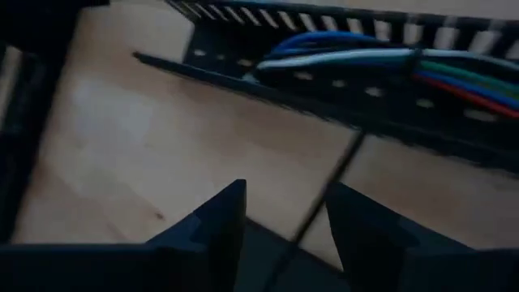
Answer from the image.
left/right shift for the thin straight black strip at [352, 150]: 45 mm to the right
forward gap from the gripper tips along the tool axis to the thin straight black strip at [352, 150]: 52 mm
